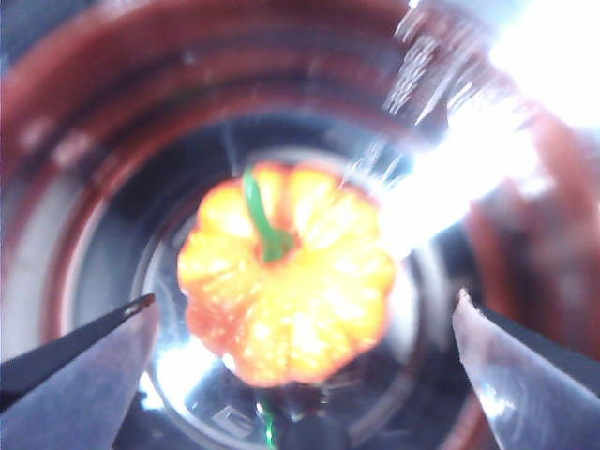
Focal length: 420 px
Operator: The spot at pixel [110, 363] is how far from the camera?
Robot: 10.0 centimeters.
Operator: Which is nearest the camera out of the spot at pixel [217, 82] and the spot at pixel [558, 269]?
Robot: The spot at pixel [558, 269].
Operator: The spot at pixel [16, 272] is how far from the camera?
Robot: 15.6 centimeters.
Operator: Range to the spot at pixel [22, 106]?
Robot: 13.8 centimeters.
